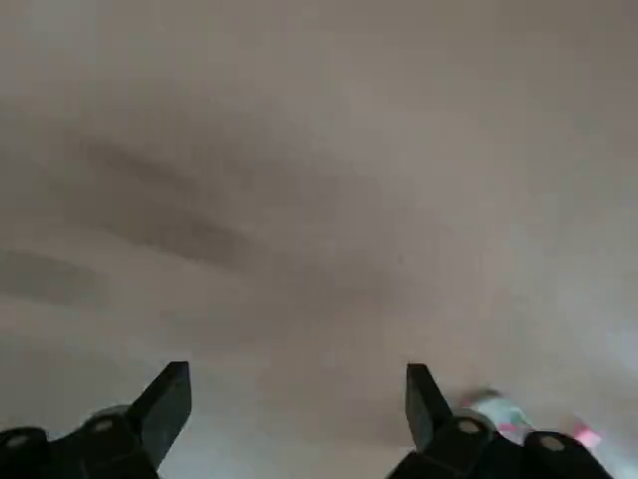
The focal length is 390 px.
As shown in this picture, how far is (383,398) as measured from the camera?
0.978ft

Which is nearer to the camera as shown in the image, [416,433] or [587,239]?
[416,433]

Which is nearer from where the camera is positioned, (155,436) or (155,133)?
(155,436)

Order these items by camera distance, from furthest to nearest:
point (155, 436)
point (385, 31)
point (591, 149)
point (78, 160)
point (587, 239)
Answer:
point (587, 239)
point (591, 149)
point (385, 31)
point (78, 160)
point (155, 436)

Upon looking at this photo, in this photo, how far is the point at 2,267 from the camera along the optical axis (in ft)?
0.534

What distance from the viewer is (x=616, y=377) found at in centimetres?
44.7

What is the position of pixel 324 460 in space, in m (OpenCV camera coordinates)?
(0.003, 0.170, 0.304)

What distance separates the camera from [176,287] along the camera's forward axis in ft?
0.644

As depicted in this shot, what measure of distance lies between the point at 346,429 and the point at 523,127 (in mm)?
247

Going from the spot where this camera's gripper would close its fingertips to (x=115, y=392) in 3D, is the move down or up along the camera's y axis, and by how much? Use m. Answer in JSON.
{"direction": "down", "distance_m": 0.030}

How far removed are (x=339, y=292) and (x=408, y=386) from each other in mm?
107

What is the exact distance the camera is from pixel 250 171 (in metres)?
0.185

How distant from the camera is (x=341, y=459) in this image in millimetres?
313

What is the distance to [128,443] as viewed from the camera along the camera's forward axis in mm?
90

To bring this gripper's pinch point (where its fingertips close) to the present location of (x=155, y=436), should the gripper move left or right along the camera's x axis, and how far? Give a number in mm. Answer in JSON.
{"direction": "left", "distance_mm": 40}

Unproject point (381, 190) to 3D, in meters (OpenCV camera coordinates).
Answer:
(0.034, -0.031, 0.217)

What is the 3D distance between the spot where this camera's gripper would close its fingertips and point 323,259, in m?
0.079

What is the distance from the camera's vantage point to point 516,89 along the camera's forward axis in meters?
0.221

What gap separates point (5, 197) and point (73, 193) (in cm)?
2.3

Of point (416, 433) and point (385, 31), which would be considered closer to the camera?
point (416, 433)

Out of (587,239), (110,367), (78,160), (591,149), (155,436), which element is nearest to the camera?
(155,436)

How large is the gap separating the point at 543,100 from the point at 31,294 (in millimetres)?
293

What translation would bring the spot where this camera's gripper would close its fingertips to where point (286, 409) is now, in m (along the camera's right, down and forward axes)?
(-0.015, 0.062, 0.107)

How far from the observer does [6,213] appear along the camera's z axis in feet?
0.509

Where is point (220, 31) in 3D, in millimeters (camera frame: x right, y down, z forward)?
(-41, -87, 156)

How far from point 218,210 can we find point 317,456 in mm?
218

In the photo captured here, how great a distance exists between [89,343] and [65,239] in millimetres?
57
